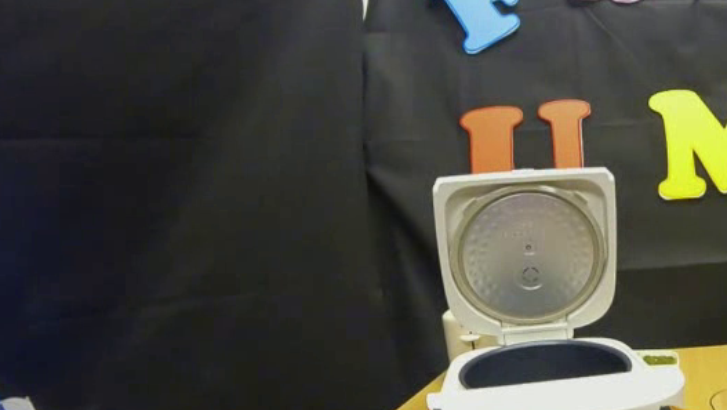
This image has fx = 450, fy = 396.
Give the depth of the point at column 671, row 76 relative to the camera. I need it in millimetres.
I'd say 807 mm.
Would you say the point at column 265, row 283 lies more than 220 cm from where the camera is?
No
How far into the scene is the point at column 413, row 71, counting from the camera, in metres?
Somewhere near 1.14 m.
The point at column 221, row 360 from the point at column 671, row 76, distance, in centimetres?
Somewhere around 124 cm.
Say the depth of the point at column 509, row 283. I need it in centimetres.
Somewhere near 52 cm.
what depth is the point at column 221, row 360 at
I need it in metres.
I'd estimate 0.84 m.
